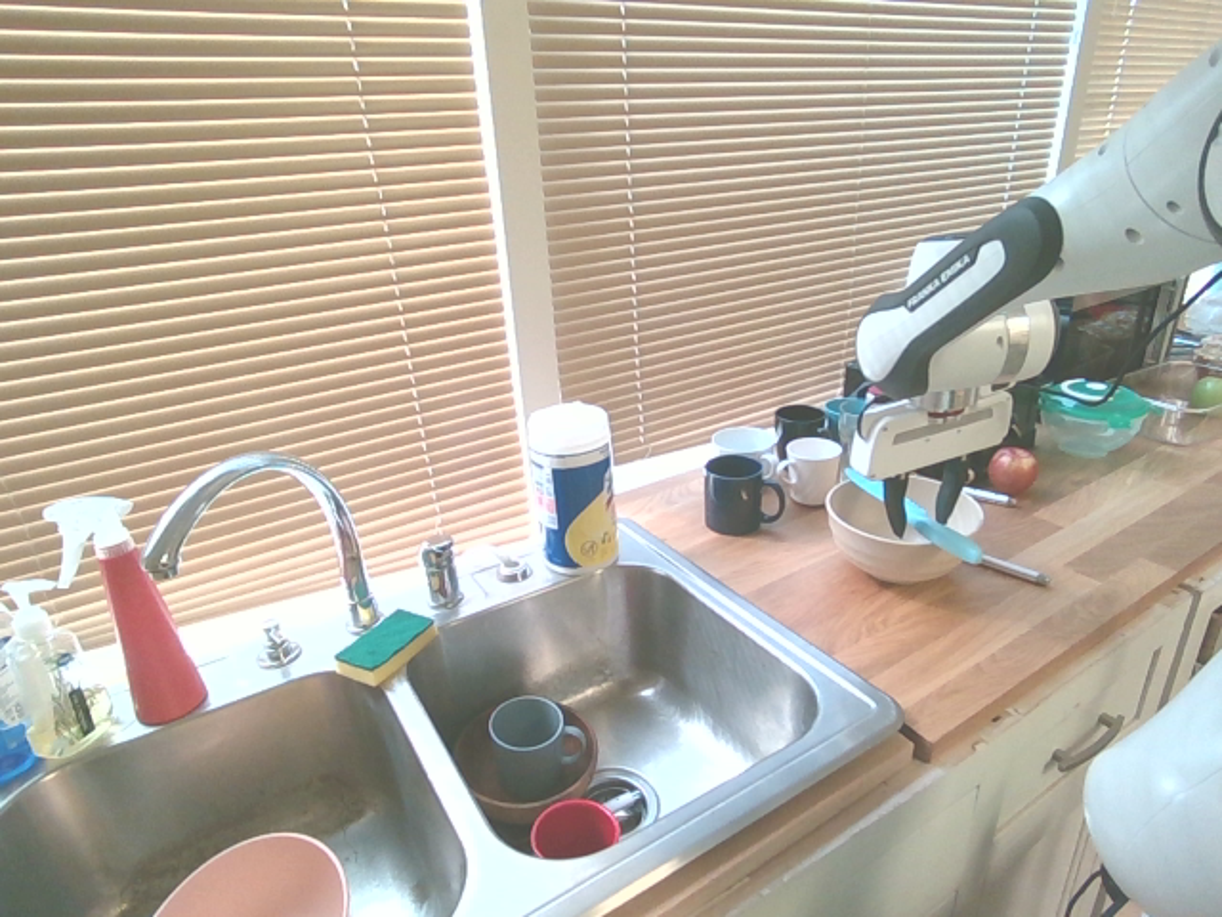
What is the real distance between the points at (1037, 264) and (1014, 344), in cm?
17.1
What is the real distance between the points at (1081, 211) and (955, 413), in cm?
35.0
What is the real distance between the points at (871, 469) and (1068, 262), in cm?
34.7
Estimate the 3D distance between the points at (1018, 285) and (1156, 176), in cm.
10.5
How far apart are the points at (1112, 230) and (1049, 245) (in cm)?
3.7
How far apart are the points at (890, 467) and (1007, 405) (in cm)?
15.7
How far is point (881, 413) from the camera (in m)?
0.818
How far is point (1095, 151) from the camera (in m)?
0.501
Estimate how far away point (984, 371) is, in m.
0.684
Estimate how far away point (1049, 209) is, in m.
0.515
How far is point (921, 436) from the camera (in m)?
0.838
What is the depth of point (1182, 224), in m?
0.452
